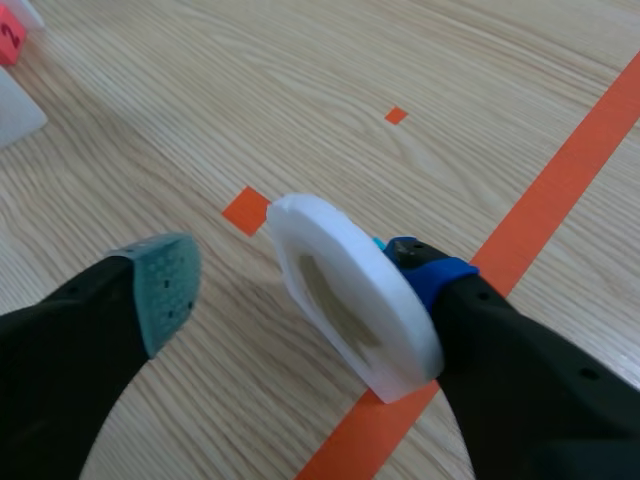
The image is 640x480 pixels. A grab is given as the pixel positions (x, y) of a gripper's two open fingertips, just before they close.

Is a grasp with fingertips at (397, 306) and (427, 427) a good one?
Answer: No

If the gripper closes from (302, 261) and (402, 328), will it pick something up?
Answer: No

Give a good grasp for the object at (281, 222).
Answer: [[302, 332], [395, 257]]

